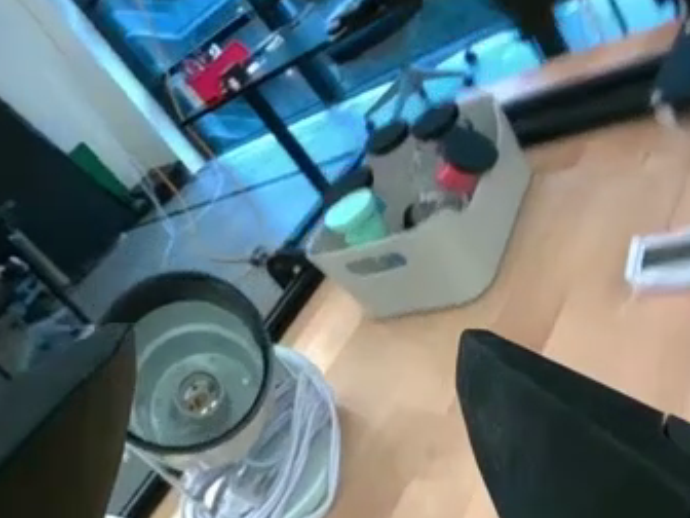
How far into the scene is the spot at pixel (522, 463), counting from the camera (meters)? 0.09m
What distance is there between the spot at pixel (155, 294) and the spot at pixel (337, 79) (meters)? 3.90m
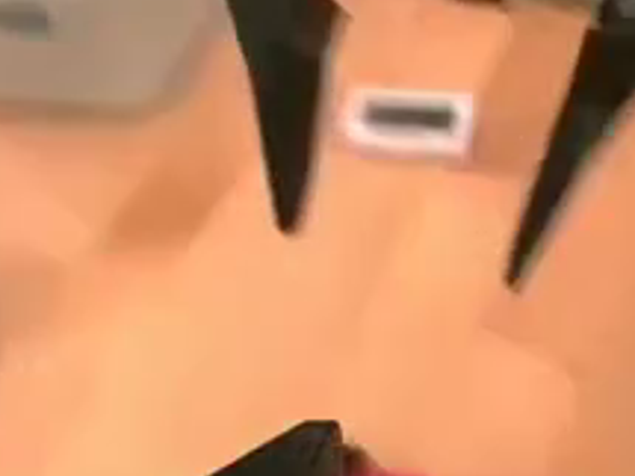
How far into the scene is the spot at pixel (595, 229), counting from the camera (meters)? 0.44m
What distance is there between the spot at pixel (110, 258) and the spot at pixel (562, 344) (meters)? 0.21m
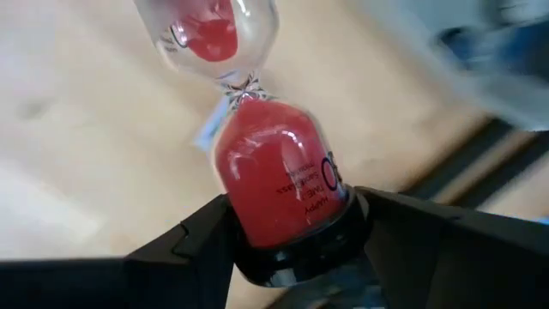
How far into the scene is the spot at pixel (298, 68), counting from the camera (meters)? 0.24m
What distance is there between the spot at pixel (298, 68) and the spot at pixel (165, 133) (meters)? 0.13m
